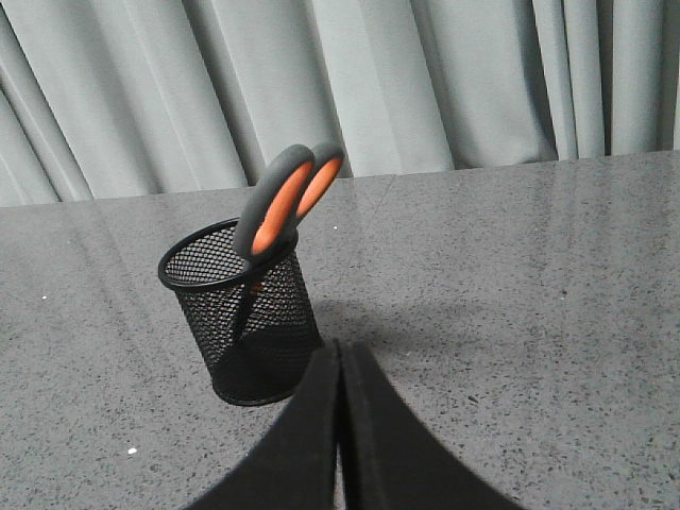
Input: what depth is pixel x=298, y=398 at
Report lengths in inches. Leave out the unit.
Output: 3.5
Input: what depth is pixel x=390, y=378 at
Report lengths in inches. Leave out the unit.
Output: 13.2
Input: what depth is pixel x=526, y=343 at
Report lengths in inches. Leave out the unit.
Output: 13.2
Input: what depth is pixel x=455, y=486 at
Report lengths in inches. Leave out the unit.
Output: 2.5
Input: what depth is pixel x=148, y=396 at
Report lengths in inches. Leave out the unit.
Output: 14.6
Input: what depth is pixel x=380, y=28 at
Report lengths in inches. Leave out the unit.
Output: 22.4
